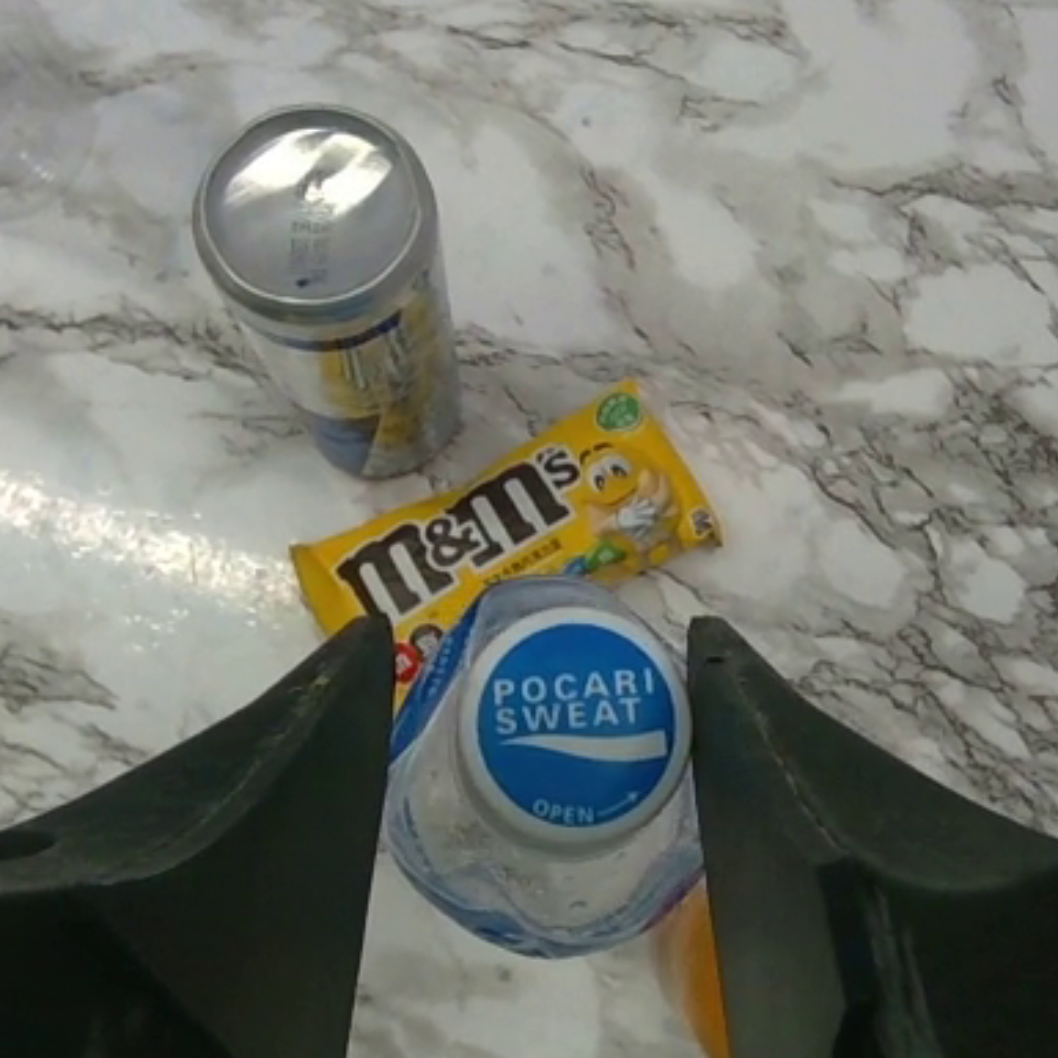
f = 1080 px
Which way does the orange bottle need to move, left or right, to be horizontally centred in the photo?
left
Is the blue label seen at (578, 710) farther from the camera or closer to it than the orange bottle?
closer
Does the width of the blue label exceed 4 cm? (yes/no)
No
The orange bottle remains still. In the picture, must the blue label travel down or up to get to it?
down
